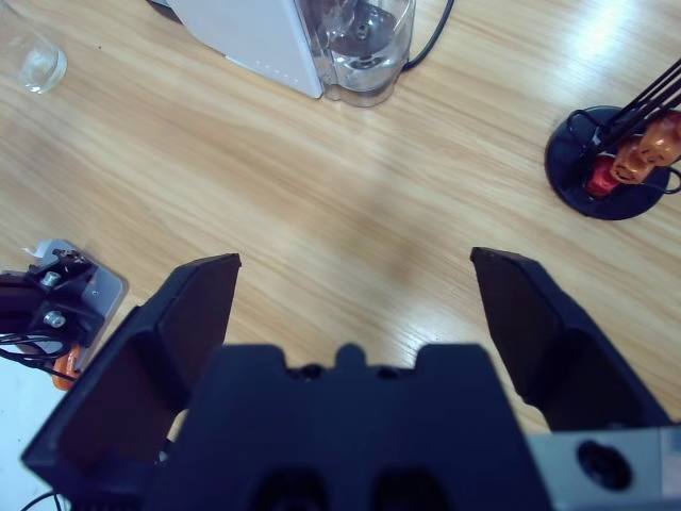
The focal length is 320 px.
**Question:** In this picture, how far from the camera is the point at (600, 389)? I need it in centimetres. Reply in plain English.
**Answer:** Looks like 6.7 cm.

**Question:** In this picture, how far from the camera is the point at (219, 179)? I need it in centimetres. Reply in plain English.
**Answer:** Looks like 34.3 cm.

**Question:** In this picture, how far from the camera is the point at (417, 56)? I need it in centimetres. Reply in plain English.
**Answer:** Looks like 32.5 cm.

